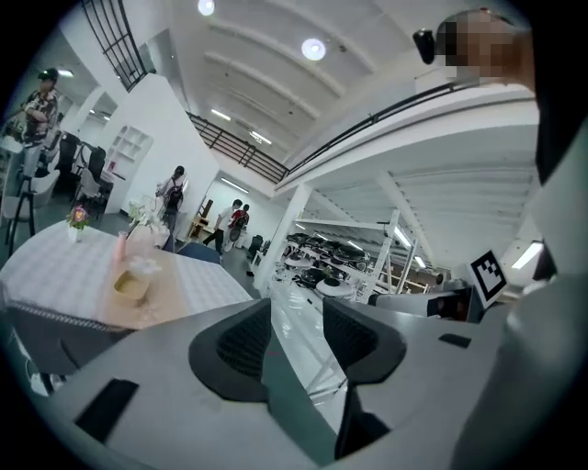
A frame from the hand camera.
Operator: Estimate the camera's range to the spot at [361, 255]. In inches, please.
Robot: It's 55.3 inches away.
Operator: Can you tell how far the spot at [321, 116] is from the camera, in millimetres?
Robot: Looks like 4542 millimetres.
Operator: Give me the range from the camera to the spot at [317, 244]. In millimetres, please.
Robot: I'd say 1752 millimetres.
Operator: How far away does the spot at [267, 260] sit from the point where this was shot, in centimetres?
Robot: I'd say 270.5 centimetres.
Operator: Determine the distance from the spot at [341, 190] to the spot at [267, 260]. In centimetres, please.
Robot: Somewhere around 218.1 centimetres.
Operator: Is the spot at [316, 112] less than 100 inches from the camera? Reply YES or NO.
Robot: NO
